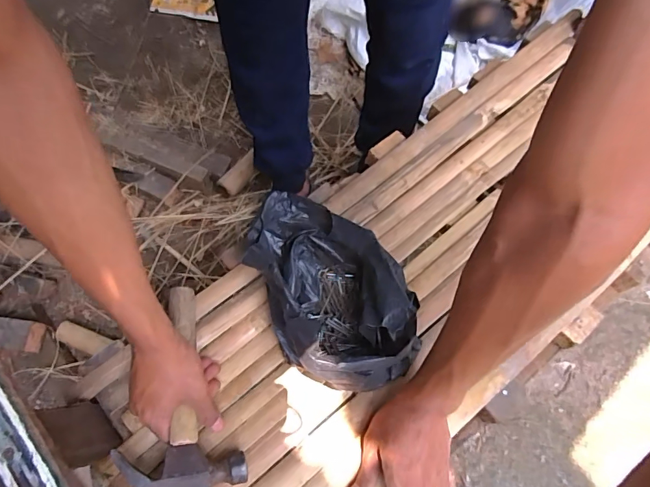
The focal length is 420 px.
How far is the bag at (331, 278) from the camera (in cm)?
45.8
